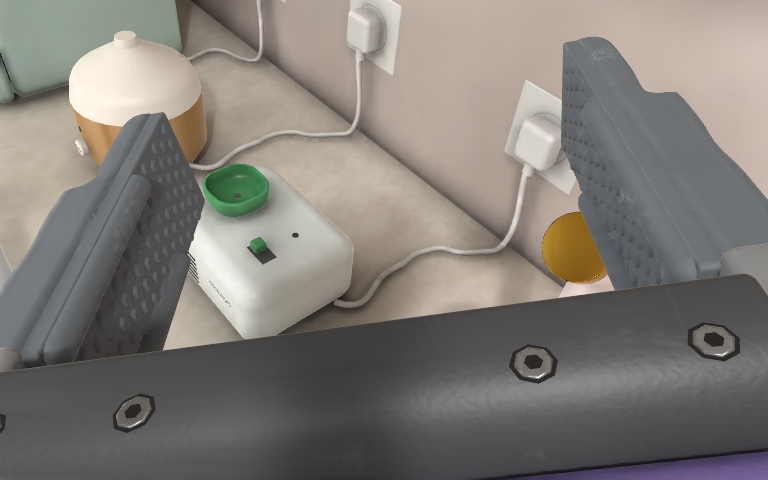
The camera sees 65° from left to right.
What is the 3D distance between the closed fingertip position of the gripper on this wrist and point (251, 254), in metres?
0.377

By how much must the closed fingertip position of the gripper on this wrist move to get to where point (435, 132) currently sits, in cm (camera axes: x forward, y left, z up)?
(52.4, -6.2, 9.2)

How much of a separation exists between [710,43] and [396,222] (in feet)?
1.133

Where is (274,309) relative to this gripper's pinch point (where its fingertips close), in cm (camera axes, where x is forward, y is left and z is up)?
(35.2, 8.7, -8.6)

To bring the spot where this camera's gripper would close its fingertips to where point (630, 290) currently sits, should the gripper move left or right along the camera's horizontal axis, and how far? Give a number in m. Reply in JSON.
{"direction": "right", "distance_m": 0.031}

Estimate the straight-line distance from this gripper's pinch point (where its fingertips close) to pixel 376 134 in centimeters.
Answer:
61.9

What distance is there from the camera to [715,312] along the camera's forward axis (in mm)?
63

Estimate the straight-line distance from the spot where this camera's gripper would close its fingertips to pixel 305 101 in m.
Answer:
0.687

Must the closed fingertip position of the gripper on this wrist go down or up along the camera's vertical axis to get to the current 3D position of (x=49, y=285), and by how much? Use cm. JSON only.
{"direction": "down", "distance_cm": 3.6}

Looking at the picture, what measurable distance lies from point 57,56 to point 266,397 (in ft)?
2.671

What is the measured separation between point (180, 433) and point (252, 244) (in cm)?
45.3

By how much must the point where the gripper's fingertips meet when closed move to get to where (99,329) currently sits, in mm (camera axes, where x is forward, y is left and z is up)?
(-44, 46, -44)

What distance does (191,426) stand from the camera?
0.063 m

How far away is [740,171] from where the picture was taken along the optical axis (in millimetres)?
93

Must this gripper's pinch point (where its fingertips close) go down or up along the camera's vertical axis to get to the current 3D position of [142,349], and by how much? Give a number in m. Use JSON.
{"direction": "down", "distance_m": 0.050}

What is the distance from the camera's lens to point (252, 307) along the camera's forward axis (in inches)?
19.25

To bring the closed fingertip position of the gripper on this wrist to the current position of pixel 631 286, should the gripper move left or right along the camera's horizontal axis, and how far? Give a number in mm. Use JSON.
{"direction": "right", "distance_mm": 49}

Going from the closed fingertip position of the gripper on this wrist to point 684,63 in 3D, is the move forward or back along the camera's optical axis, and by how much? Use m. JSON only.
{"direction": "forward", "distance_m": 0.288}

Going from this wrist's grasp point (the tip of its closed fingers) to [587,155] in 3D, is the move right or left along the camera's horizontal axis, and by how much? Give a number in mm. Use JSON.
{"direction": "right", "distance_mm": 47}

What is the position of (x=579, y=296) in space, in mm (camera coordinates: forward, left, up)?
(68, -22, -6)
